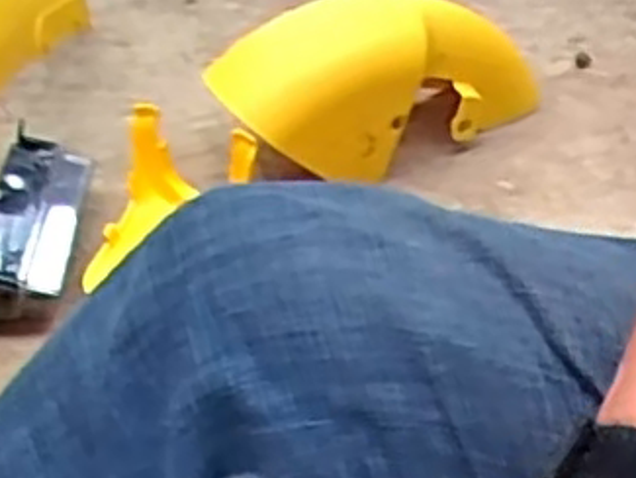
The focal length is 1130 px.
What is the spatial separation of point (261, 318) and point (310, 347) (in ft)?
0.069

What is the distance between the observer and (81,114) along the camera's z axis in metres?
1.108

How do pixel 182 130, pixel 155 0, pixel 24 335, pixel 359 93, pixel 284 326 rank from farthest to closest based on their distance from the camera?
pixel 155 0, pixel 182 130, pixel 359 93, pixel 24 335, pixel 284 326

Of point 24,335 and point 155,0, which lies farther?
point 155,0

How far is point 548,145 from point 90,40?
1.702ft

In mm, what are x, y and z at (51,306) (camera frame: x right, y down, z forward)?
(-206, 52, 877)

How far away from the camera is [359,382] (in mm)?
371

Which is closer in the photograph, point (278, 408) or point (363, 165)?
point (278, 408)

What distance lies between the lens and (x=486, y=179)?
1.020m

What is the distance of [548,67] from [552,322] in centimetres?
86.1

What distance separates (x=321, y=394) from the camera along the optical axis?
376mm

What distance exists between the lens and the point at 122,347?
1.357 feet

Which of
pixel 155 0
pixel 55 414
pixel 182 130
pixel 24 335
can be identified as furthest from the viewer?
pixel 155 0

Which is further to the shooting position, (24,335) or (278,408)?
(24,335)

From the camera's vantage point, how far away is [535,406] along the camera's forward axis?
354 millimetres

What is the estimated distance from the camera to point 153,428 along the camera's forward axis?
1.332 ft

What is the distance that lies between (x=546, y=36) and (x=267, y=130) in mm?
411

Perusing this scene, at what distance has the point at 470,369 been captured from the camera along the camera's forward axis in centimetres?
35.9

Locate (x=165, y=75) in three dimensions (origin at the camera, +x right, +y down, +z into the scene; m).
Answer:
(-0.161, -0.172, 1.185)

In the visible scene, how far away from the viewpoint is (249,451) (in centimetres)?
39.2

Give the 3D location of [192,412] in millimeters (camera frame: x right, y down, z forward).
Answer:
(-43, 60, 389)

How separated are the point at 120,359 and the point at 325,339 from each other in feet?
0.277

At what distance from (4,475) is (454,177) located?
2.115ft
